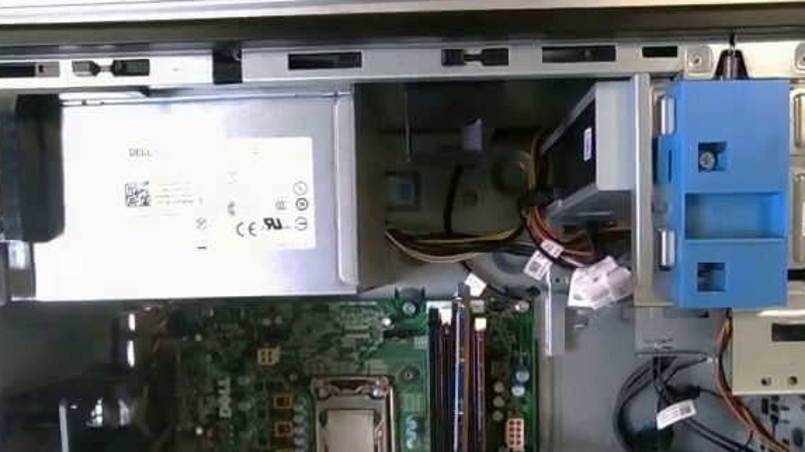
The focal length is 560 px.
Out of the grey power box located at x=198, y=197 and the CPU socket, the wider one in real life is the grey power box.
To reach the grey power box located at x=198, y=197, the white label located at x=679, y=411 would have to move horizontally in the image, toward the left.
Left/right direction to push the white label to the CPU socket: left.
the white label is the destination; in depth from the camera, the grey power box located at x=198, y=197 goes farther
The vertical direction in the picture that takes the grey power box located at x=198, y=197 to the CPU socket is down.
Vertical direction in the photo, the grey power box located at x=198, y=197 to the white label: down.
